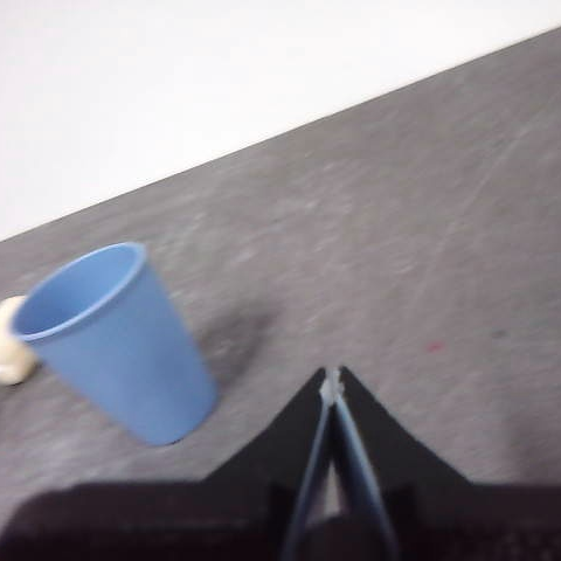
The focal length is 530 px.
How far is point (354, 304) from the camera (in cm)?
36.3
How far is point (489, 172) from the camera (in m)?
0.43
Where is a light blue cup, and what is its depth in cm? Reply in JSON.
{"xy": [102, 321], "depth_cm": 26.4}
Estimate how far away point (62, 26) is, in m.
0.70
